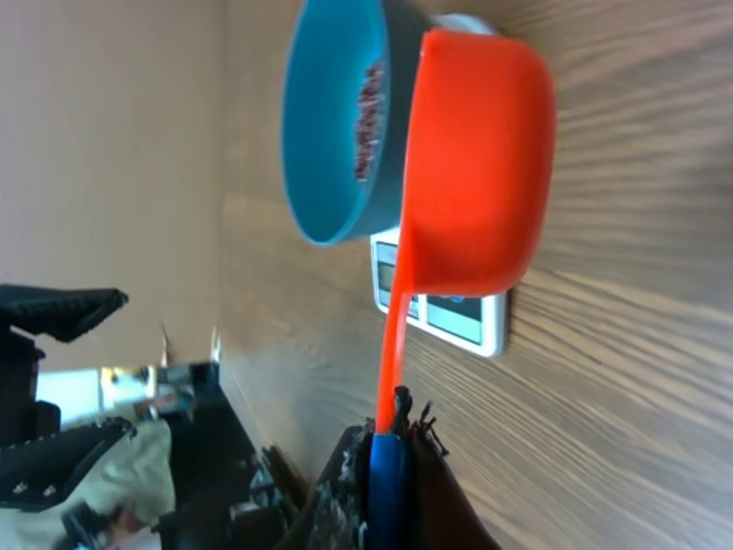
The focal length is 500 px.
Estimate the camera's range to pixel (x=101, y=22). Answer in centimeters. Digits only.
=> 90.5
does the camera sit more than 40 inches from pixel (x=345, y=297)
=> no
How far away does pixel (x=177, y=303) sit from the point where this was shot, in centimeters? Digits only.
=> 109.2
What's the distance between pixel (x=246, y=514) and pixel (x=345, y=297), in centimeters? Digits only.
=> 30.0
